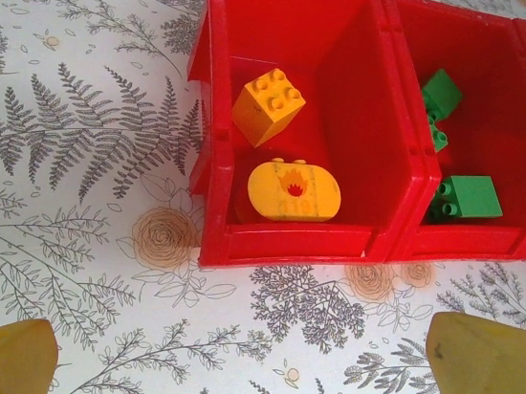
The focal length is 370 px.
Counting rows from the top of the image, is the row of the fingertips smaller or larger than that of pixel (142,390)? smaller
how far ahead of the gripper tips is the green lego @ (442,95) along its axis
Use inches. about 9.5 in
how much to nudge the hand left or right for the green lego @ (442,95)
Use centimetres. 16.8 cm right
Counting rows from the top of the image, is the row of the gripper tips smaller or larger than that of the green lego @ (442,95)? larger
